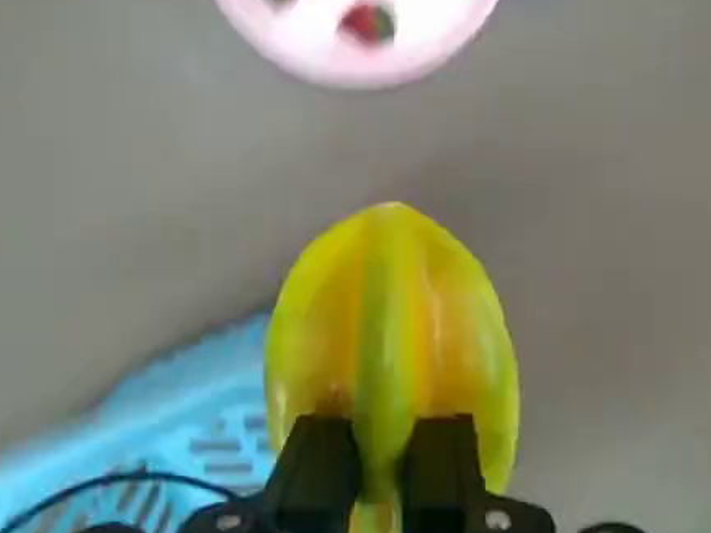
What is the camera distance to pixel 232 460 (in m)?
0.511

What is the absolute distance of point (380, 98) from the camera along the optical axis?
1.427 ft

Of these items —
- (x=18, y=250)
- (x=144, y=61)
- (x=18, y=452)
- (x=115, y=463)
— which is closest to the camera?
(x=115, y=463)

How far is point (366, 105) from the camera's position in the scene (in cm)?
43.6

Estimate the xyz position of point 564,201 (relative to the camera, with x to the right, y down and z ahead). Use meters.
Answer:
(0.157, -0.049, 0.461)

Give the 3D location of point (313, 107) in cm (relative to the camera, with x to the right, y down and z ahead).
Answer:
(-2.8, -10.9, 43.6)

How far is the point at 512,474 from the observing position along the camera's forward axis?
0.531 m

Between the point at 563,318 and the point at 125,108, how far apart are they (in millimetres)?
353

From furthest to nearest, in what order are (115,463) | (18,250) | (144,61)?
(18,250), (144,61), (115,463)

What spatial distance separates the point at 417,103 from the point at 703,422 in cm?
37.2

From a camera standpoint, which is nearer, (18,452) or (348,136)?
(348,136)

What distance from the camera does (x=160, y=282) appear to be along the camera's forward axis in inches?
18.48

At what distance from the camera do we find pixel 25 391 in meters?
0.491

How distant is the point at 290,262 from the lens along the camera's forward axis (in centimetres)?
46.7

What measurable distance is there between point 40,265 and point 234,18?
21.9 cm

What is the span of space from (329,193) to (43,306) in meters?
0.217

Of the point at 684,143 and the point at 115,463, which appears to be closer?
the point at 115,463

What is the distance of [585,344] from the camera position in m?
0.497

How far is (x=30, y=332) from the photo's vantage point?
18.80 inches

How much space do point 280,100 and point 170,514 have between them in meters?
0.315

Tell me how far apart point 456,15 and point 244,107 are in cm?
15.5

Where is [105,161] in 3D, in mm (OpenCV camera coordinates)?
(-167, -71, 442)
